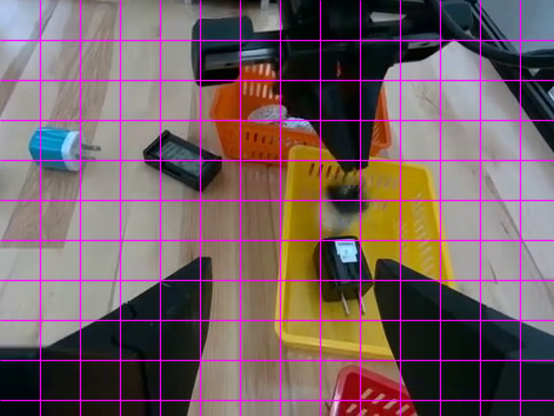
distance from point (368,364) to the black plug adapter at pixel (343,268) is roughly 2.7 in
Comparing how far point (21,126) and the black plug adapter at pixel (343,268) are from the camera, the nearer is the black plug adapter at pixel (343,268).
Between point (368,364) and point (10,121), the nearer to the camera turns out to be point (368,364).
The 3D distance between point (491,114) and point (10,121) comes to 20.5 in.
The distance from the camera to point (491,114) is 18.0 in.
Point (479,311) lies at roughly 2.9 in from the camera.
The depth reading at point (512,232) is 13.9 in.
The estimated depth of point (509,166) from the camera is 16.1 in.
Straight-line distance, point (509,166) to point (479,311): 15.7 in.
